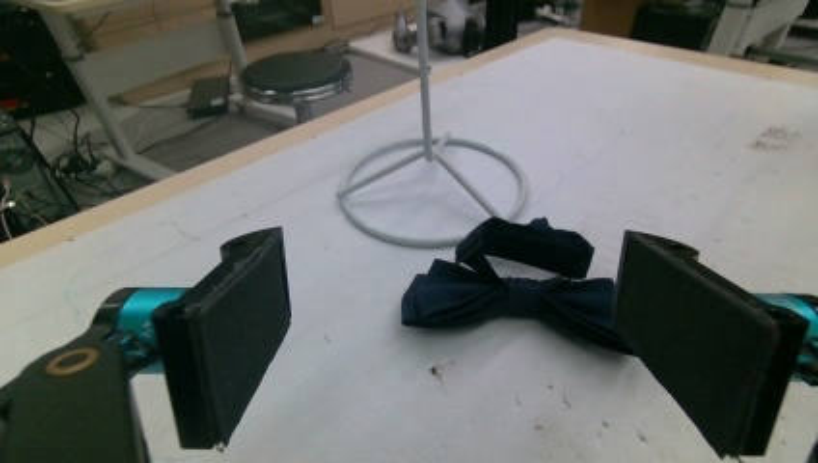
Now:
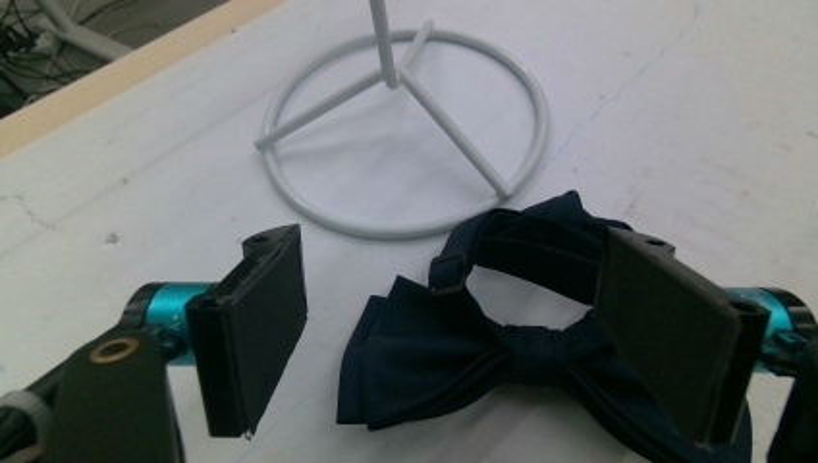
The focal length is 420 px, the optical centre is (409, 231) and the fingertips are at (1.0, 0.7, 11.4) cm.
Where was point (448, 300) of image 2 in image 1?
[468, 266]
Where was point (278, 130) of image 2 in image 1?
[351, 186]
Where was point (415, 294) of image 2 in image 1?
[447, 266]
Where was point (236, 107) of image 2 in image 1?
[320, 176]
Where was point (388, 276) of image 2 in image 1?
[428, 262]
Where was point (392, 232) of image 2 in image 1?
[429, 242]
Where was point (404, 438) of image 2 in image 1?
[441, 348]
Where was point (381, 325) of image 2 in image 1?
[425, 282]
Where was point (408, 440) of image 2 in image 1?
[443, 349]
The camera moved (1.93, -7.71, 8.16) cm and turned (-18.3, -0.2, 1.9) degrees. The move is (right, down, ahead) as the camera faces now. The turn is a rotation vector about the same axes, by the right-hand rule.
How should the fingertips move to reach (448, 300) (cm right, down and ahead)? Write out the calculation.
Same point in image 1: (468, 266)
Lens distortion: small
Without the rotation = (468, 266) rotated by (18.3, 0.2, -1.9) degrees = (470, 128)
Disparity in y = 128 - 300 = -172 px
Pixels from centre = 128 - 231 = -103 px
Depth = (focal length · move down - pixels from centre · move ahead) / disparity = (420 · (-7.71) - (-103) · 8.16) / (-172) = (-3238.2 - (-840.48)) / (-172) = -2397.72 / (-172) = 13.9 cm
Right of the camera = (x - centre x) · depth / focal length = (448 - 409) · 13.9 / 420 = 1.3 cm
Down from the camera = (y - centre y) · depth / focal length = (300 - 231) · 13.9 / 420 = 2.3 cm
From the fingertips = (right, down, depth) - fingertips = (1.3, 2.3, 13.9) - (1.0, 0.7, 11.4) = (0.3, 1.6, 2.5) cm
Would closing now pinch that exact spot? no
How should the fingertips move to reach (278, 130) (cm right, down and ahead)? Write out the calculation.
Same point in image 1: (351, 186)
Lens distortion: small
Without the rotation = (351, 186) rotated by (18.3, 0.2, -1.9) degrees = (343, 43)
Disparity in y = 43 - 130 = -87 px
Pixels from centre = 43 - 231 = -188 px
Depth = (focal length · move down - pixels from centre · move ahead) / disparity = (420 · (-7.71) - (-188) · 8.16) / (-87) = (-3238.2 - (-1534.08)) / (-87) = -1704.12 / (-87) = 19.6 cm
Right of the camera = (x - centre x) · depth / focal length = (278 - 409) · 19.6 / 420 = -6.1 cm
Down from the camera = (y - centre y) · depth / focal length = (130 - 231) · 19.6 / 420 = -4.7 cm
From the fingertips = (right, down, depth) - fingertips = (-6.1, -4.7, 19.6) - (1.0, 0.7, 11.4) = (-7.1, -5.4, 8.2) cm
Would closing now pinch that exact spot? no
